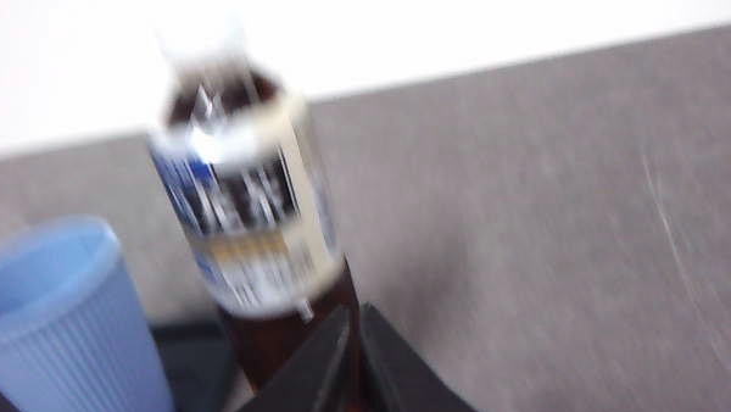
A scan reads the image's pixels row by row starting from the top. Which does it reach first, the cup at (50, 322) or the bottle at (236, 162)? the bottle
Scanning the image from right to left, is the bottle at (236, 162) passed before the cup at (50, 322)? yes
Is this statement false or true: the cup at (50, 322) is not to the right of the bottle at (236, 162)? true
